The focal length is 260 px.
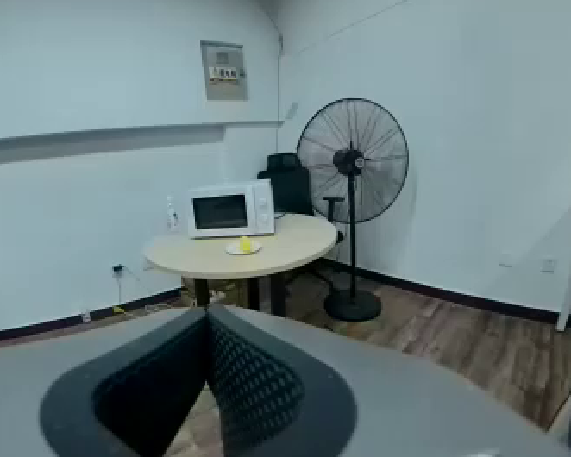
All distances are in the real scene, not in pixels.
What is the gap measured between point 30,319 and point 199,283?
56.94 inches

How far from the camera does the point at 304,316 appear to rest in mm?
1907

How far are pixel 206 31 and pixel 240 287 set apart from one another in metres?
2.190

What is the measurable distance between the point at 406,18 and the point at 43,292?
10.789 feet

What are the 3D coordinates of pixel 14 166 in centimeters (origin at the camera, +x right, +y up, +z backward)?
(-179.3, 35.7, -111.0)

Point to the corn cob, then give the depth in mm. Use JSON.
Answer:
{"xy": [244, 245], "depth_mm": 1084}

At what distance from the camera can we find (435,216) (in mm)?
1847

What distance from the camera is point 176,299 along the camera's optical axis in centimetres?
210.6

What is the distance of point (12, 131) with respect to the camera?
0.976m

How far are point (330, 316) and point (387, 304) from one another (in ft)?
1.489

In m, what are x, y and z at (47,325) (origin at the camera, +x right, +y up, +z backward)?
(-1.692, -0.825, -1.410)

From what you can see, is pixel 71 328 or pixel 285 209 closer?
pixel 71 328

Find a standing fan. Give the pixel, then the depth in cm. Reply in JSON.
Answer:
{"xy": [351, 156], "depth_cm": 166.0}

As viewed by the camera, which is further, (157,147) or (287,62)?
(287,62)

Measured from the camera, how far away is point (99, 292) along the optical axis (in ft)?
5.504

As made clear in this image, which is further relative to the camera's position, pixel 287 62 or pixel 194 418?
pixel 287 62

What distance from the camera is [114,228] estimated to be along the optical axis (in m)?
1.691

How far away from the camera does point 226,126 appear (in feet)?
7.010

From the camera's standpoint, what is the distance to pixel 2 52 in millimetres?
780
